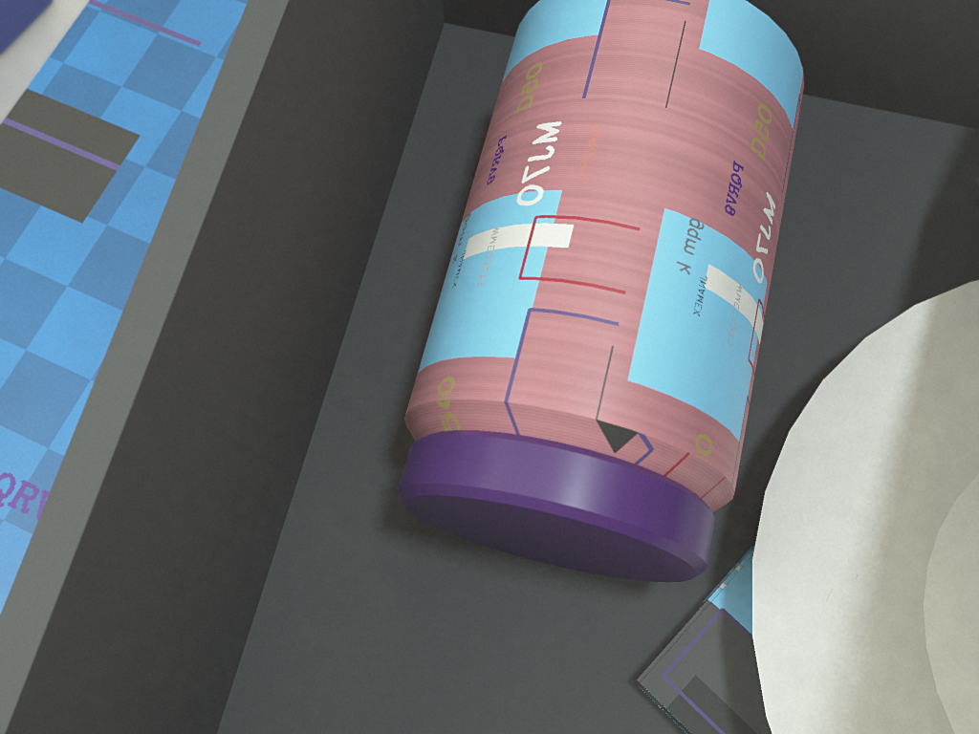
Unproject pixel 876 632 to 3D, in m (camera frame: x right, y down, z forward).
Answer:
(0.094, 0.065, 0.237)

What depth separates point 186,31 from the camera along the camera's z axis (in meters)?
0.33

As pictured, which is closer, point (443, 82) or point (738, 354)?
point (738, 354)

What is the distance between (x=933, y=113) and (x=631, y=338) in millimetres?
171

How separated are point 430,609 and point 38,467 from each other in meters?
0.12

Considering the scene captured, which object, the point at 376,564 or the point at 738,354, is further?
the point at 376,564

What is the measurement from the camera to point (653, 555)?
21.2 cm

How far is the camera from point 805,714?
0.738 feet

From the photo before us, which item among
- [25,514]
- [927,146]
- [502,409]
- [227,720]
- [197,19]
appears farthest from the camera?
[197,19]

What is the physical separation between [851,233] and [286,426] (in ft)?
0.59

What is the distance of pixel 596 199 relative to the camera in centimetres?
21.5

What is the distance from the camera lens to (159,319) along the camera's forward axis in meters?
0.17

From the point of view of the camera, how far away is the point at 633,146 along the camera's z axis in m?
0.22

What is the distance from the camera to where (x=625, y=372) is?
0.661 ft

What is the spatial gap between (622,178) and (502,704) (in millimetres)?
139

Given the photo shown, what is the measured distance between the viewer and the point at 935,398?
0.26 m

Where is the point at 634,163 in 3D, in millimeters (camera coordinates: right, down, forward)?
(32, -45, 217)
